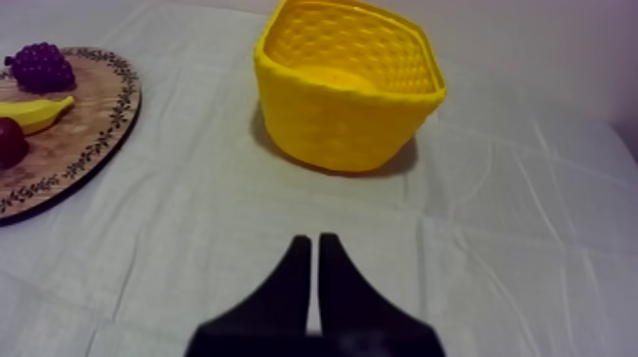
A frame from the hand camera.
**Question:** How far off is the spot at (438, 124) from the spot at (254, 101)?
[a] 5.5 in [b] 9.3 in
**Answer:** [b] 9.3 in

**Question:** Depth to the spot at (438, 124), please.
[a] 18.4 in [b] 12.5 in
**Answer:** [a] 18.4 in

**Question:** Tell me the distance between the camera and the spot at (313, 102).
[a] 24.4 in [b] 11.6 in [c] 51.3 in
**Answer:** [b] 11.6 in

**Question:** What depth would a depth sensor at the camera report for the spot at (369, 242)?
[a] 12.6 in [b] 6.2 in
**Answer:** [a] 12.6 in

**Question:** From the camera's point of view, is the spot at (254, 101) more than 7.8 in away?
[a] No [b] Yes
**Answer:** [b] Yes

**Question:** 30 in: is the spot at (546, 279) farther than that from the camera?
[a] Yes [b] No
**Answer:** [b] No

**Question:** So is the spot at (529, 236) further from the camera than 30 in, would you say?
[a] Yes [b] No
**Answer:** [b] No

